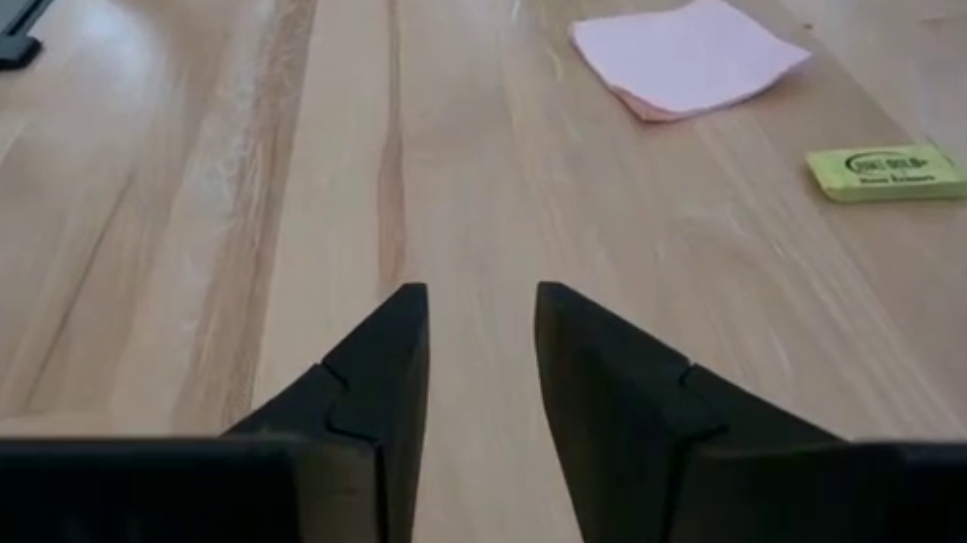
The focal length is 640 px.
Align with the yellow eraser seen at 910,170: left or right? Hmm, right.
After a 0.08 m push forward along its pointing axis, is the end effector still shy of the yellow eraser seen at 910,170? (yes/no) Yes
